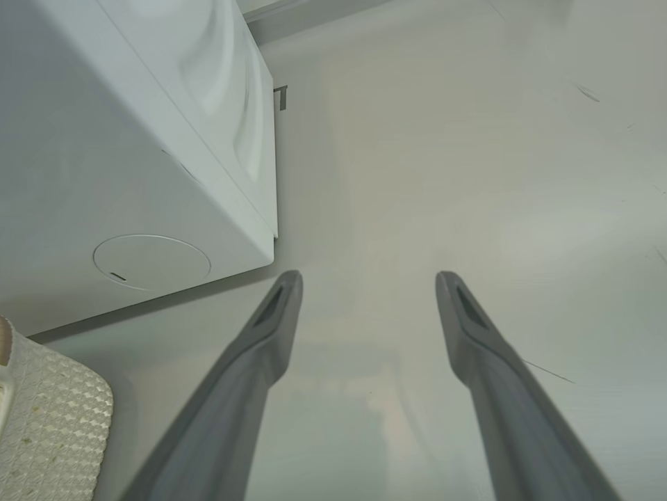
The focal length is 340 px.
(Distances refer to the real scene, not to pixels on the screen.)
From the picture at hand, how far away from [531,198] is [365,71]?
44.7 cm

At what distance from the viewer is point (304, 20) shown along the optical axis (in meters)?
0.915

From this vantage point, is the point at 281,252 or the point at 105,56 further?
the point at 281,252

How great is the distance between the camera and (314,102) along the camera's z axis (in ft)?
2.231

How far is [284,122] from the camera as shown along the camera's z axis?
66.9 cm

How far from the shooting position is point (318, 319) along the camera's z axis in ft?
1.292

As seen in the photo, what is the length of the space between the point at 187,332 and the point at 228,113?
274mm

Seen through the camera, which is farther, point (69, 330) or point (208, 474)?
point (69, 330)

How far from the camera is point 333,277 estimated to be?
42.3 cm

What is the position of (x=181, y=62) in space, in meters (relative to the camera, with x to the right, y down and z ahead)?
(-0.144, -0.178, 0.344)

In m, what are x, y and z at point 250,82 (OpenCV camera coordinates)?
(-0.132, -0.267, 0.572)

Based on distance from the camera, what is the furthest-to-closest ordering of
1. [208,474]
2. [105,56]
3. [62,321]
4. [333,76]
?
[333,76], [62,321], [105,56], [208,474]

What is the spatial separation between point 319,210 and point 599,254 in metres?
0.344

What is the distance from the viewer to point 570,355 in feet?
0.941

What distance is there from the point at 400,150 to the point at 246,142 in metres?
0.222

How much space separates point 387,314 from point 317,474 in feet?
0.556

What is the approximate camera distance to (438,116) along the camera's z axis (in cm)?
54.4

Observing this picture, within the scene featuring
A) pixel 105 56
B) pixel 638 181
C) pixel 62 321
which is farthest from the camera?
pixel 62 321

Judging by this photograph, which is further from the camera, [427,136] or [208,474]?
[427,136]

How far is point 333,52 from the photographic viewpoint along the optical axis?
0.786m

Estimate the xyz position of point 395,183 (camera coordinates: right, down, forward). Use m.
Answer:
(0.087, -0.094, 0.485)

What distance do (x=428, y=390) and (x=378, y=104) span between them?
1.615 ft

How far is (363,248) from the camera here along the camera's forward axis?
1.425 feet
